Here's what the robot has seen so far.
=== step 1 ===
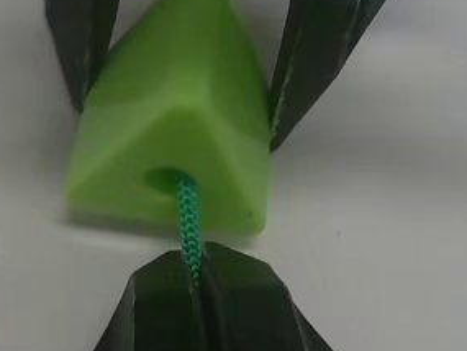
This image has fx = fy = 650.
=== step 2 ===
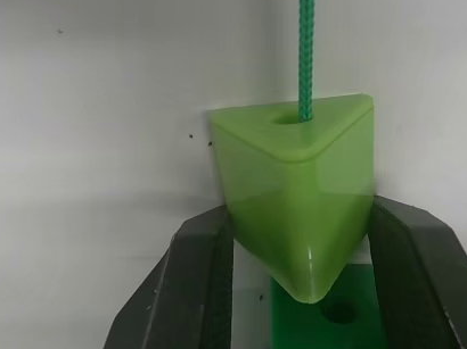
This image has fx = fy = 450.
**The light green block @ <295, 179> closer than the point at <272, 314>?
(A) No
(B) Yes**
B

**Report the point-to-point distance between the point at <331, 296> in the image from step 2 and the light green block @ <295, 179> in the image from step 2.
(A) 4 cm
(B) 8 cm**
A

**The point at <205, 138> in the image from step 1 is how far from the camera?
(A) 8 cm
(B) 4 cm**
A

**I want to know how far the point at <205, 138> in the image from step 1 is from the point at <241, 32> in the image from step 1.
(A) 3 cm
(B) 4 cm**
A

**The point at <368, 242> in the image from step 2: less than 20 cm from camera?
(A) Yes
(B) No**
A

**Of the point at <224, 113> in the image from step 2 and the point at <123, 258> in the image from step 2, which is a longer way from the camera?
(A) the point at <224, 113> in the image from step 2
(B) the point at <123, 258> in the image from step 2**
B

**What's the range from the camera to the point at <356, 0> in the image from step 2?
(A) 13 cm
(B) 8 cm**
B

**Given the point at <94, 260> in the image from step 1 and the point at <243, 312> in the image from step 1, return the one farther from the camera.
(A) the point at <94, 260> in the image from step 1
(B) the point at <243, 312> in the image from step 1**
A

